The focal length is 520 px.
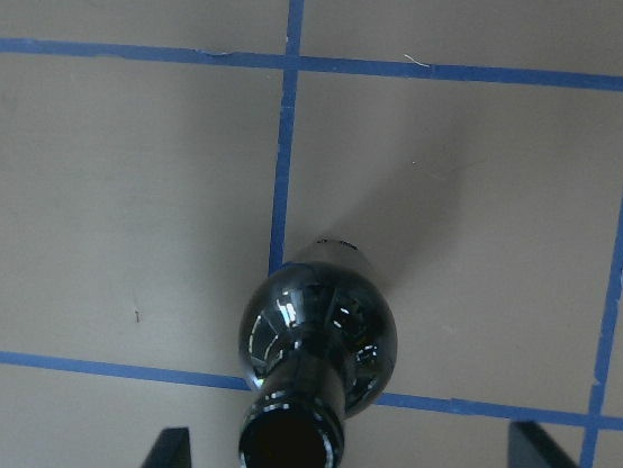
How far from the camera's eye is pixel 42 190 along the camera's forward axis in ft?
1.287

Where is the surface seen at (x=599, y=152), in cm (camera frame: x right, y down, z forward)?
(19.8, -5.6, 35.6)

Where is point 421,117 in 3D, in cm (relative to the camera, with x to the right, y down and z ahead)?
(7.6, -8.1, 36.4)

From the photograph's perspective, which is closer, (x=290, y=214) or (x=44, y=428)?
(x=290, y=214)

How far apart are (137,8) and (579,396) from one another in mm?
423

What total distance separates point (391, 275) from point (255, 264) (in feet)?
0.328

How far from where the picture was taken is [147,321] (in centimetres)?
39.6

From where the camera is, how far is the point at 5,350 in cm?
40.8

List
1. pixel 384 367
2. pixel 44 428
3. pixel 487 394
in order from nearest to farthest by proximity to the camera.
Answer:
pixel 384 367
pixel 487 394
pixel 44 428

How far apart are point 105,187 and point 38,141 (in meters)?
0.061

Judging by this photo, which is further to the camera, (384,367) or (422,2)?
(422,2)

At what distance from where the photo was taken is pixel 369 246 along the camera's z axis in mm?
376

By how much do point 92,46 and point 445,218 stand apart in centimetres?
28.3

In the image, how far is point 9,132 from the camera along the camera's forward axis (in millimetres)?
390

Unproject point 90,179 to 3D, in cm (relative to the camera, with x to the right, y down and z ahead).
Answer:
(-16.5, -4.1, 38.8)

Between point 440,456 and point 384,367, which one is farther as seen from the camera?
point 440,456

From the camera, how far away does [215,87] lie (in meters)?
0.374

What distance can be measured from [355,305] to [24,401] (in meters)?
0.331

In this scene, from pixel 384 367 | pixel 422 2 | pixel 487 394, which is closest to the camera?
pixel 384 367

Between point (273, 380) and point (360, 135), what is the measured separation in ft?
0.796

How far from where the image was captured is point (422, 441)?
1.270 feet

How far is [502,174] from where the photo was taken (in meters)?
0.363

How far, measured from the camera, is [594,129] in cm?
35.5
